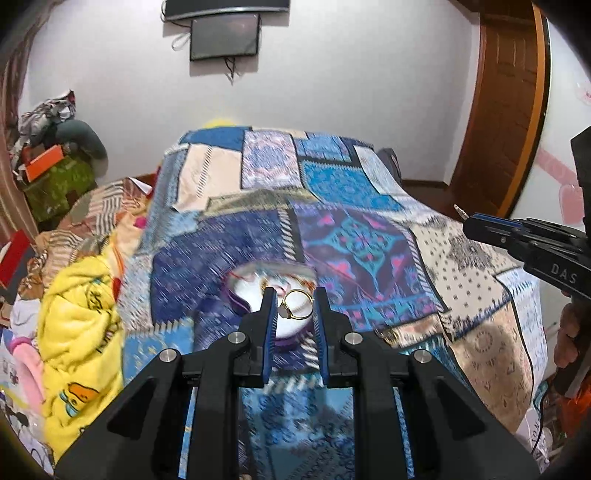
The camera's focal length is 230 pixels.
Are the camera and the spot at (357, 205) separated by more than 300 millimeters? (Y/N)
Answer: Y
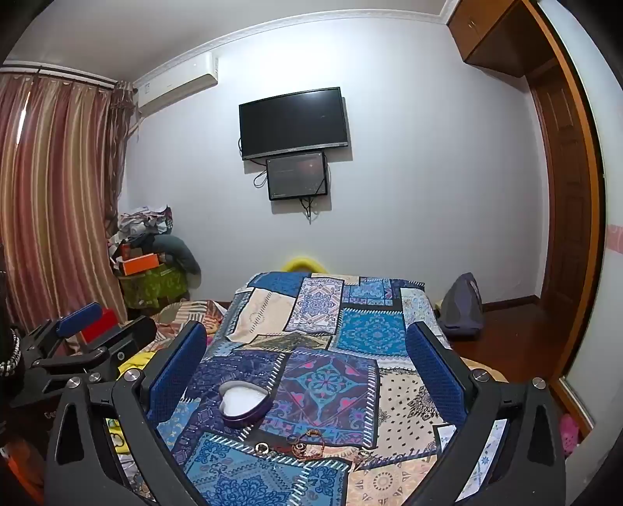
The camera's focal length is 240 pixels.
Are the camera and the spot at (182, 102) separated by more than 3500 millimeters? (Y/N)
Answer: N
